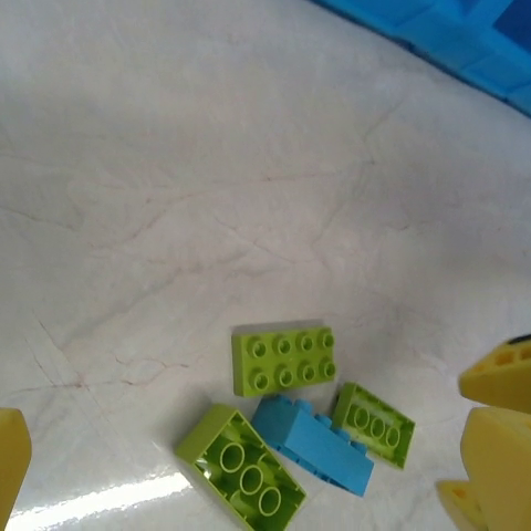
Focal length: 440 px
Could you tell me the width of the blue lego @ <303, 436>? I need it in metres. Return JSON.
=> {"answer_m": 0.027}
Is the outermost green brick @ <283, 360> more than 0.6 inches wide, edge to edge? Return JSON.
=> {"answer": true}
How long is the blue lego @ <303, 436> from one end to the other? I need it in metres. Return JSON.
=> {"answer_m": 0.071}
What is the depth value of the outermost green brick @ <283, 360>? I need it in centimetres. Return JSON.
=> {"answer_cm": 23.2}
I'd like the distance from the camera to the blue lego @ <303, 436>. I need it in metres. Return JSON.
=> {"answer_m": 0.207}
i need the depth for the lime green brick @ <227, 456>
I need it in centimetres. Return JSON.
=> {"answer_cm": 20.2}
